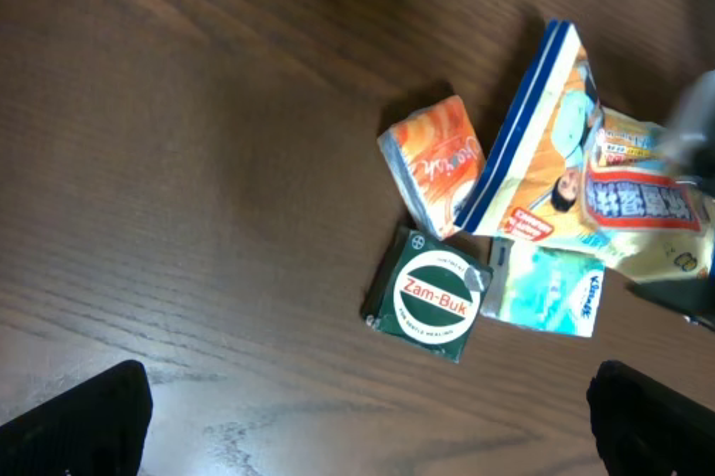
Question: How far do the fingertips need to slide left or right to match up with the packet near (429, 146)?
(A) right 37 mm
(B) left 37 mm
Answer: A

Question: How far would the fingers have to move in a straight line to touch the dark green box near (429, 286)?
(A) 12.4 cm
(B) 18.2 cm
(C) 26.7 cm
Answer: B

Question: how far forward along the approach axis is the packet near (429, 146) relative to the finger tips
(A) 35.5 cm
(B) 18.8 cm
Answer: B

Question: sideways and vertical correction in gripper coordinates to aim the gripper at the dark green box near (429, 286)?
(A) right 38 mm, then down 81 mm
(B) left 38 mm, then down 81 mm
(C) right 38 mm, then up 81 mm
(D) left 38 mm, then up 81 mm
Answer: A

